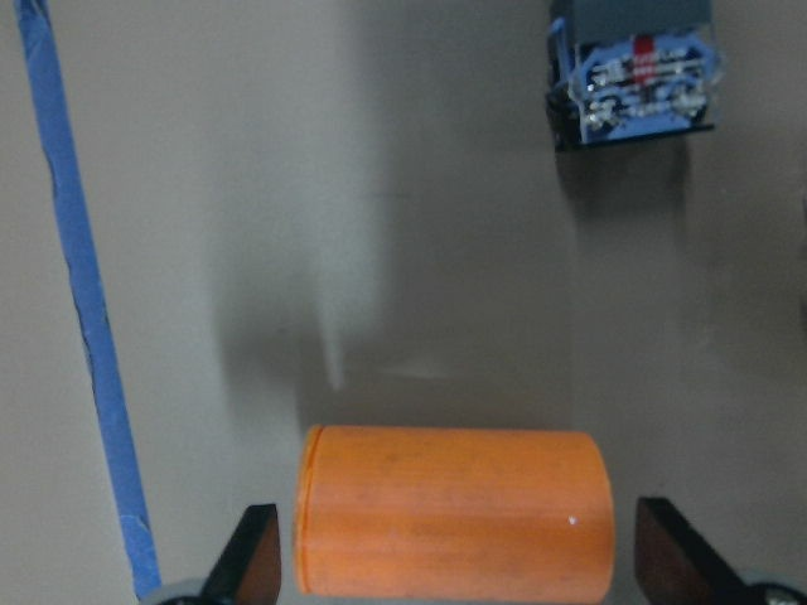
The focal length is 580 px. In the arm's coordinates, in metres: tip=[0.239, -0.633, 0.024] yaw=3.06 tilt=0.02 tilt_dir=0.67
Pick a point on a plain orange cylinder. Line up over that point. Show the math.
Plain orange cylinder: at (453, 504)
Spot straight below the gripper: (452, 514)
Gap right in the image: about 0.000 m
Gap up in the image: about 0.009 m
Image right, in the arm's axes = (cos(yaw), sin(yaw)) = (cos(3.06), sin(3.06)) = (-0.997, 0.082)
Image up, in the arm's axes = (-sin(yaw), cos(yaw)) = (-0.082, -0.997)
Move = gap right * image right + gap up * image up = 0.000 * (-0.997, 0.082) + 0.009 * (-0.082, -0.997) = (-0.001, -0.009) m
Target = tip + move = (0.239, -0.633) + (-0.001, -0.009) = (0.238, -0.642) m
Length of the move = sqrt((-0.001)^2 + (-0.009)^2) = 0.009 m
Lined up already (within 0.02 m)? 0.009 < 0.02, so yes
